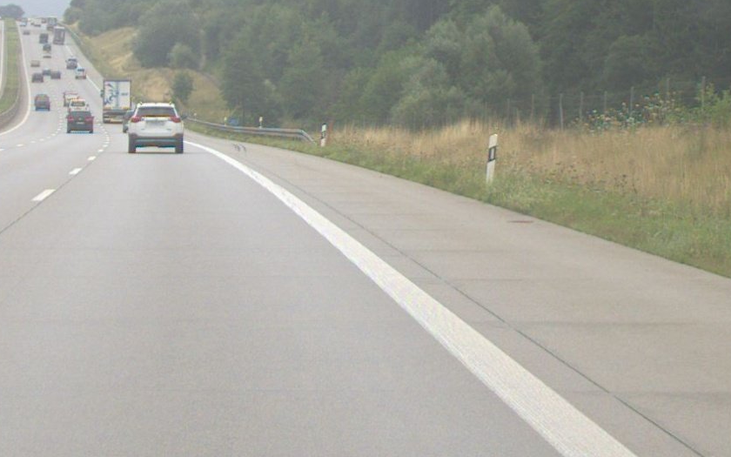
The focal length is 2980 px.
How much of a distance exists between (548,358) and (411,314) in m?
3.58

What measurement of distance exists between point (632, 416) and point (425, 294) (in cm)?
889

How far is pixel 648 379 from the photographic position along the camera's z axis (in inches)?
644

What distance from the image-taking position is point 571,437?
44.7ft

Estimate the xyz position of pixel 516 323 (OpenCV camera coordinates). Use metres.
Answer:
(1.02, 0.64, 20.29)

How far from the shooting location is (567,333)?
1951cm

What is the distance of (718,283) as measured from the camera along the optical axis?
25.0 meters

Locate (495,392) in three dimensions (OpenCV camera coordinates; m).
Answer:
(0.67, 0.84, 15.60)

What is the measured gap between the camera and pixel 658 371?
17.0 metres

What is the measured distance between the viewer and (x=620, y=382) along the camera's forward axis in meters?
16.3

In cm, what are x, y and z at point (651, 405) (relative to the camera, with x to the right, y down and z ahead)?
(143, 88, 1512)

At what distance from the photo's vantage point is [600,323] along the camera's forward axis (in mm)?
20349

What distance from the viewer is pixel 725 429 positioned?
1409cm

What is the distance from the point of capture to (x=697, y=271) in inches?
1047
